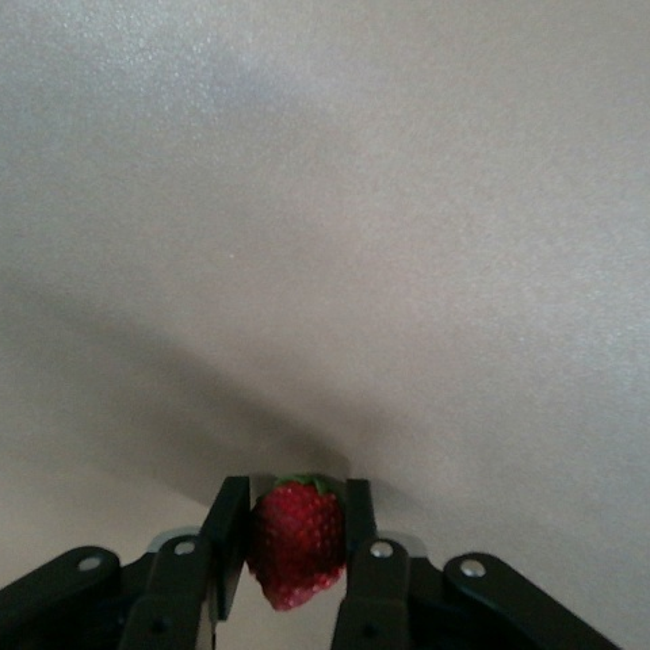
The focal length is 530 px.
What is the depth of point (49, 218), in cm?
14.9
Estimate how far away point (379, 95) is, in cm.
13.6
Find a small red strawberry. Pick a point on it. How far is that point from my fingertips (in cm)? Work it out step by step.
Where the fingertips would meet: at (296, 529), depth ≈ 16.4 cm
Small red strawberry: at (295, 543), depth ≈ 13.6 cm
Forward = object depth - fingertip depth = 13.6 - 16.4 = -2.8 cm
Right of the fingertips ≈ 0.2 cm
Down from the fingertips ≈ -0.7 cm
Total distance = √(forward² + right² + down²) = √((-2.8)² + 0.2² + (-0.7)²) = 2.9 cm
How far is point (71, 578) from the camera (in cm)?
10.4
